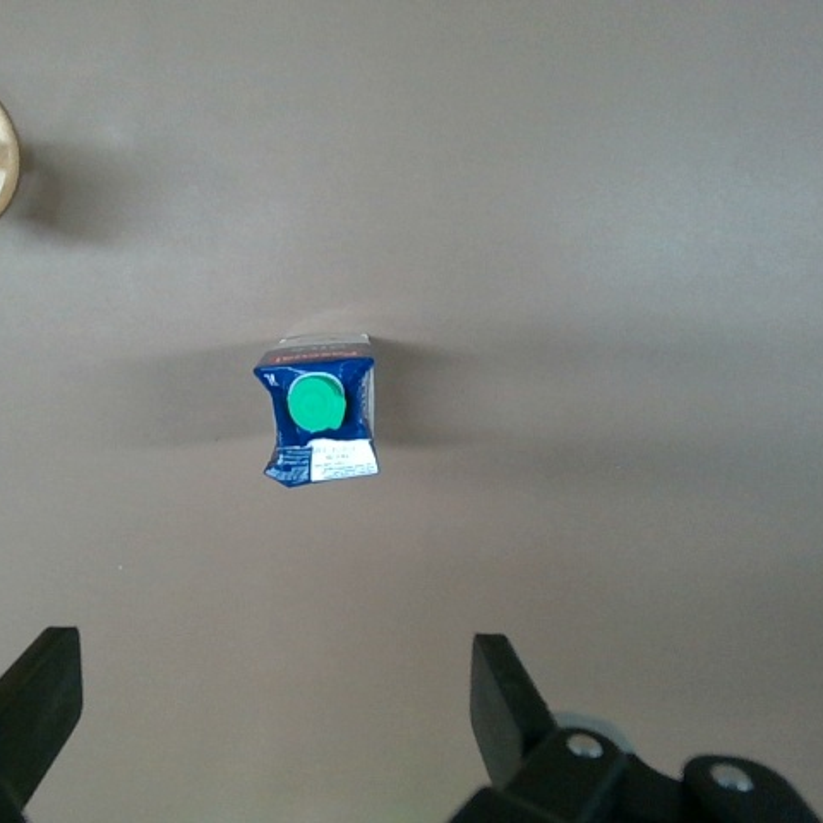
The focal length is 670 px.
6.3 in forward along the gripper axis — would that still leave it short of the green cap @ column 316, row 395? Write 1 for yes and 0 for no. 1
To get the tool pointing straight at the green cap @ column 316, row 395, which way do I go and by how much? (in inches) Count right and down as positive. [0.3, -2.2]
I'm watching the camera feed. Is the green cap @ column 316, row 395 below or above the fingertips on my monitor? above
